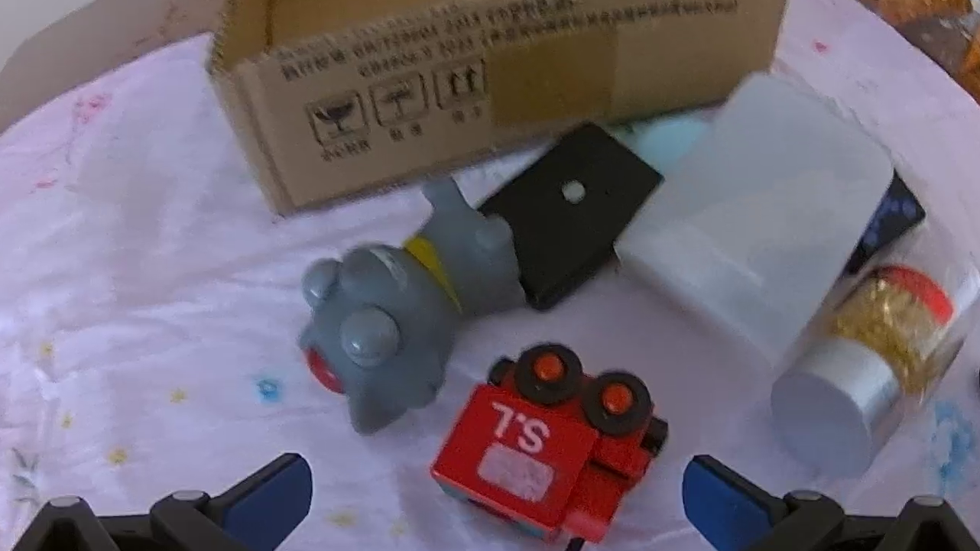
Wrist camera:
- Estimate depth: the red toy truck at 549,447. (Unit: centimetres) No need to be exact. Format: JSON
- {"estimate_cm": 14}
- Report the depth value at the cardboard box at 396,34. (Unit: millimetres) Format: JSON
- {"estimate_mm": 175}
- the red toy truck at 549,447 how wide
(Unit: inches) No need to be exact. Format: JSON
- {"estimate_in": 2}
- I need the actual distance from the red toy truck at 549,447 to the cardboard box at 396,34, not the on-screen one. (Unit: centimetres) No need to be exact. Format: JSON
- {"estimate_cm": 14}
